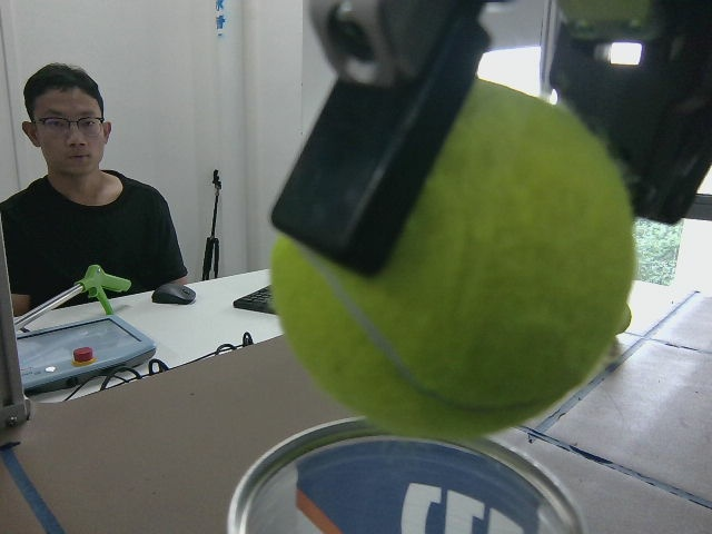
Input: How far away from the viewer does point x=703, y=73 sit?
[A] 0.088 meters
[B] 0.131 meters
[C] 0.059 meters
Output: [B]
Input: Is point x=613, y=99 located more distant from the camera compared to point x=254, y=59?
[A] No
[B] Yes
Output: [A]
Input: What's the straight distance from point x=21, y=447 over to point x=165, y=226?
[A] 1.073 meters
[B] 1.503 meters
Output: [A]
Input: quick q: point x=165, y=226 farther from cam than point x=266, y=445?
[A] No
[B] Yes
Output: [B]
